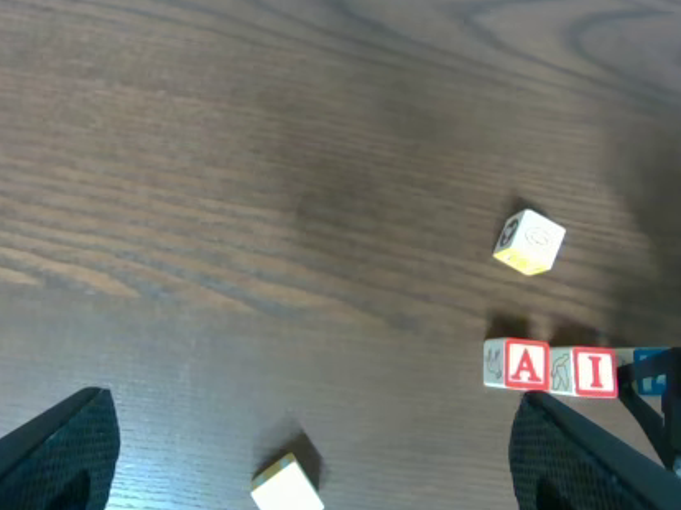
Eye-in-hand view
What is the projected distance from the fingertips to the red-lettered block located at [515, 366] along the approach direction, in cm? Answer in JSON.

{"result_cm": 18.5}

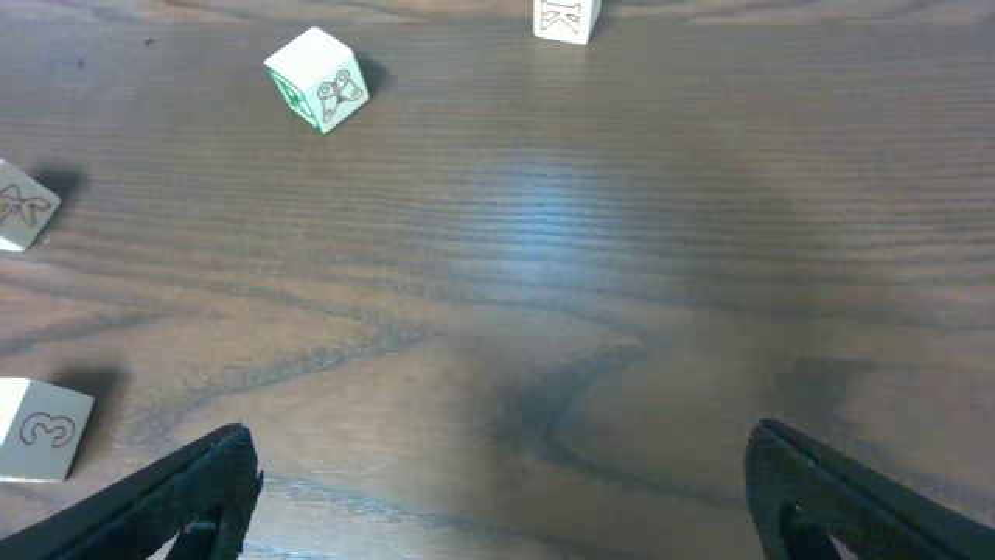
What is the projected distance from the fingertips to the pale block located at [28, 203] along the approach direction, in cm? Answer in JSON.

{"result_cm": 15.0}

